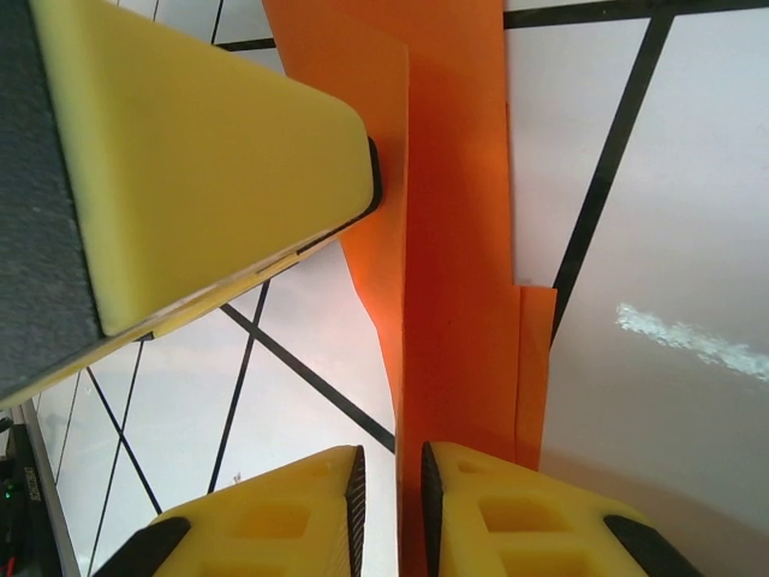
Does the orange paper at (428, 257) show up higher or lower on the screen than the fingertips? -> higher
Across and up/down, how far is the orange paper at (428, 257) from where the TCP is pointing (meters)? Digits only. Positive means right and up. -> [0.008, 0.031]
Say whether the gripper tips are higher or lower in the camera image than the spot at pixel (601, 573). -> higher
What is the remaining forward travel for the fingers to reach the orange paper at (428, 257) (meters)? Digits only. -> 0.033
